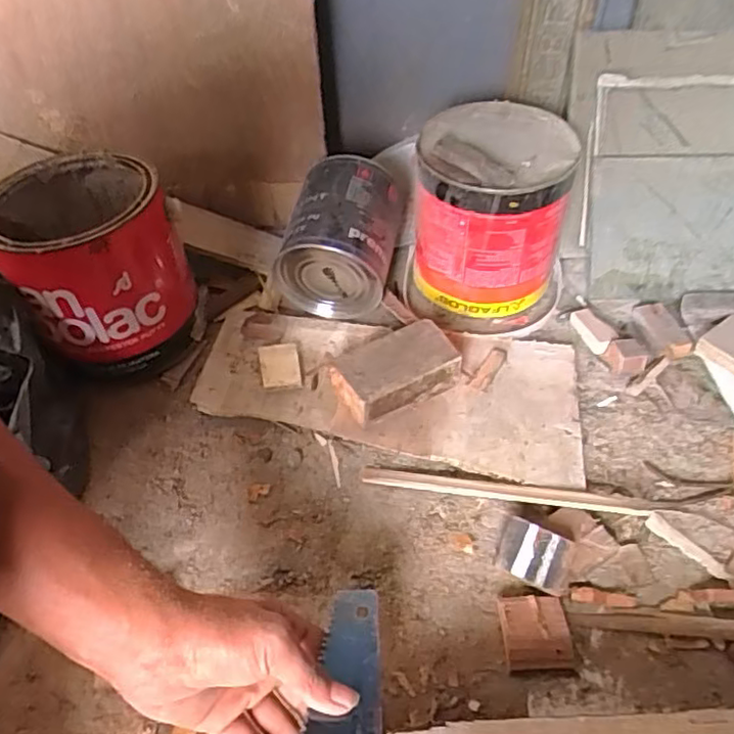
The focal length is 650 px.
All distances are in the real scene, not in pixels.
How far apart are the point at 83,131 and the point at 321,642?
1.843ft

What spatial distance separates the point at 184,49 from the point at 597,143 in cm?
41.9

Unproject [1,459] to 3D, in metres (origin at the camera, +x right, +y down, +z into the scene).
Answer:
(-0.175, 0.044, 0.310)

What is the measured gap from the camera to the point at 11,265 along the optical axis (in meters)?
0.515

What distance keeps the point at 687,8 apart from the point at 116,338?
0.651m

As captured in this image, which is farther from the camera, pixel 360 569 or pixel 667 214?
pixel 667 214

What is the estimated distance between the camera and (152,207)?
0.542 metres

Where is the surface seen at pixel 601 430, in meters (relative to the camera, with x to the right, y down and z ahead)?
(0.209, 0.057, 0.574)

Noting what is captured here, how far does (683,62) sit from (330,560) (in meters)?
0.598

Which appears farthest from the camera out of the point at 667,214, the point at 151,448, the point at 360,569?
the point at 667,214

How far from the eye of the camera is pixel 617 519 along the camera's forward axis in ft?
1.671

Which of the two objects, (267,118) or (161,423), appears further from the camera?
(267,118)

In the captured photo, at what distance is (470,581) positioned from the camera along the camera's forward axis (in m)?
0.478

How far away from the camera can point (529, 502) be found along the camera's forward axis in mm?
516

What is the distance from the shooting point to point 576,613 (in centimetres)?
45.9

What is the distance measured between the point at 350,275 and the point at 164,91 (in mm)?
268

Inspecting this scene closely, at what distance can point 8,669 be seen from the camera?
1.429 feet

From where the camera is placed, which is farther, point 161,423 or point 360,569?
point 161,423

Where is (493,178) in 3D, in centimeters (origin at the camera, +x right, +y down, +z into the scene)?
(11.1, -16.6, 56.8)

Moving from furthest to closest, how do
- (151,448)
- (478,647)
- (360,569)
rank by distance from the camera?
(151,448) → (360,569) → (478,647)

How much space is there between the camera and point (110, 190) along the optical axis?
61.7 centimetres

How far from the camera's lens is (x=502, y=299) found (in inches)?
25.93

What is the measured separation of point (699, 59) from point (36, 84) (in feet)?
2.190
